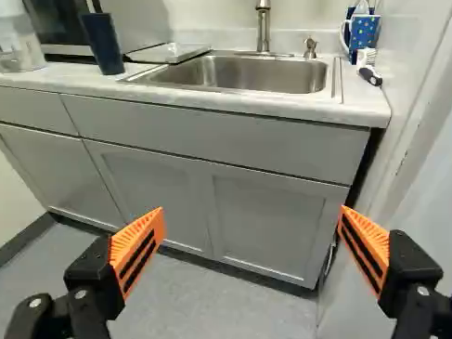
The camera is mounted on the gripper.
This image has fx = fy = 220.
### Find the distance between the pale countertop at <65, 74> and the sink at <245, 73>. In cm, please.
64.1 cm

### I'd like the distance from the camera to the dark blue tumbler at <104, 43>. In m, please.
0.648 m

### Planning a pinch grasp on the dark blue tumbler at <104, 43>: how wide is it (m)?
0.080 m

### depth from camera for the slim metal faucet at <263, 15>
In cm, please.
88.2 cm

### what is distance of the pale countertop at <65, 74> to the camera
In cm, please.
71.5 cm

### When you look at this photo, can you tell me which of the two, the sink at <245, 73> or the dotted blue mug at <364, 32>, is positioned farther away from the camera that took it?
The sink

